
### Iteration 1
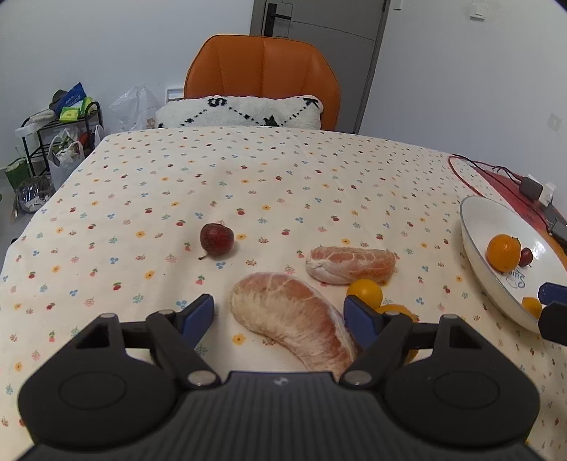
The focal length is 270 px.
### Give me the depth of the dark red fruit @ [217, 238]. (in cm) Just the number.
18.6


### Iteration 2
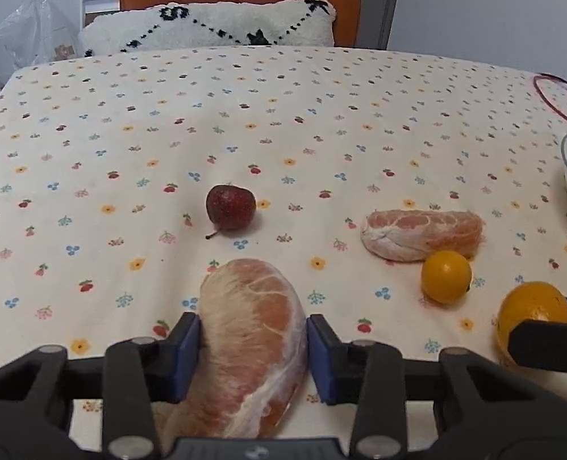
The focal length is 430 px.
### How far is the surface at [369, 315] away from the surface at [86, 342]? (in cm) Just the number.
12.4


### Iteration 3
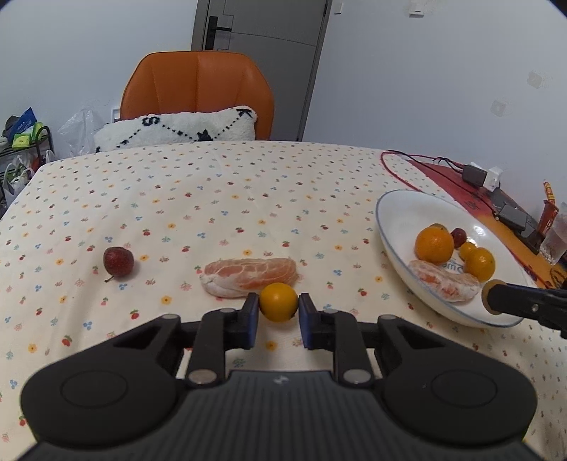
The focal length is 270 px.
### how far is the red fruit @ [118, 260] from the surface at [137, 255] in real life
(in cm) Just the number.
3.0

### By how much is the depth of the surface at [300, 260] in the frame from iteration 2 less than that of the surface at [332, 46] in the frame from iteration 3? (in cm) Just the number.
122.4

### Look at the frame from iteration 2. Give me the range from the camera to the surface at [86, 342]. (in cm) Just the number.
15.7


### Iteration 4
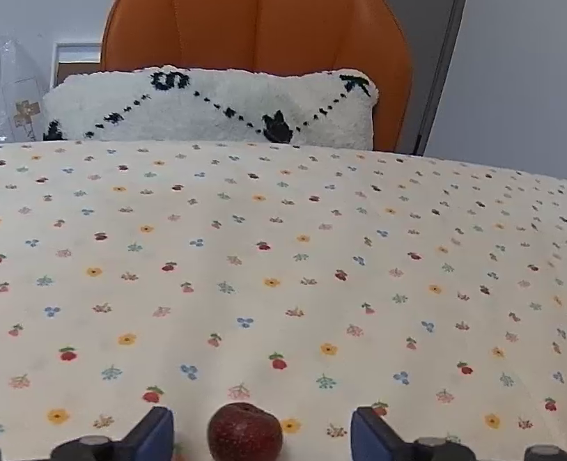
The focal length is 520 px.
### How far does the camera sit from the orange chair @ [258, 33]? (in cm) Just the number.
80.7


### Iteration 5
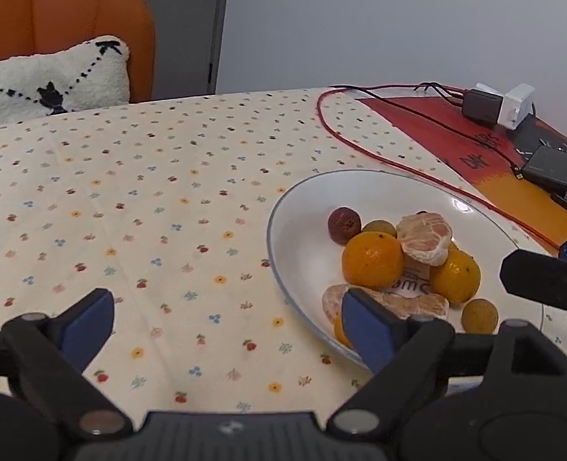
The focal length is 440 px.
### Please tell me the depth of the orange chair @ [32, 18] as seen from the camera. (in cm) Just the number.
68.6


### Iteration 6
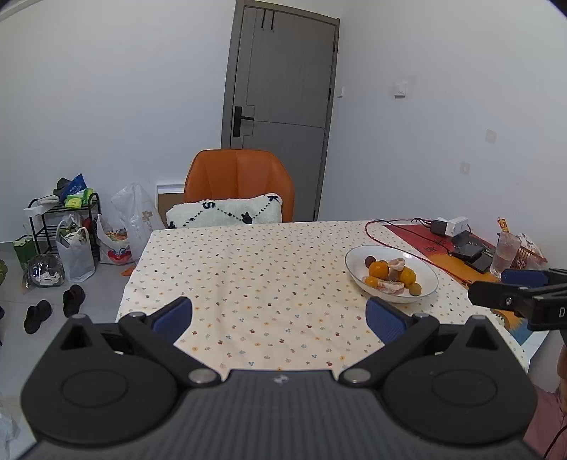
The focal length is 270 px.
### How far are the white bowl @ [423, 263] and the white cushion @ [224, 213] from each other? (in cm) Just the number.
73.1

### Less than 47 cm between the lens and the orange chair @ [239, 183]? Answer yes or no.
no

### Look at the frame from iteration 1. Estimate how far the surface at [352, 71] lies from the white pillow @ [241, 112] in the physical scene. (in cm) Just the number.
138.7

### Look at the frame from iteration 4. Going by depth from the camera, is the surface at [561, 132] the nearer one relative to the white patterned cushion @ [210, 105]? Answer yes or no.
no

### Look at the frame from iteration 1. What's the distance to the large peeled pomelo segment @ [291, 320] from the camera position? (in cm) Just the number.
14.2

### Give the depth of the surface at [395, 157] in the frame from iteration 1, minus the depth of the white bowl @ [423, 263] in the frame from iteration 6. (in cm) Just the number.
-13.1

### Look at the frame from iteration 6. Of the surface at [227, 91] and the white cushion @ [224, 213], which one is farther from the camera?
surface at [227, 91]

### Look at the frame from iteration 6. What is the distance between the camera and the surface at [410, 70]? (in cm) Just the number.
115.3

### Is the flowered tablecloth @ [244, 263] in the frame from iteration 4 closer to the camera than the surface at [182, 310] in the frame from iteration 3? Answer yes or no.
no

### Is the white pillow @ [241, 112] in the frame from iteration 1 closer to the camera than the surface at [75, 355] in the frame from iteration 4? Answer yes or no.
no

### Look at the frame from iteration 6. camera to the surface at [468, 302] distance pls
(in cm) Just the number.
46.4

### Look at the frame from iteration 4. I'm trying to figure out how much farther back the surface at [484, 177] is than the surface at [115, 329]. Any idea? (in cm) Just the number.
23.4

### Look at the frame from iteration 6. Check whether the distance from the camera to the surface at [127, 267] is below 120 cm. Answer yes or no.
no

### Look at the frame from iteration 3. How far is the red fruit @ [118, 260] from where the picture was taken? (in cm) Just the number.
17.1

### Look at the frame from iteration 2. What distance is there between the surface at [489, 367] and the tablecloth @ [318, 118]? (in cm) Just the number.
26.1

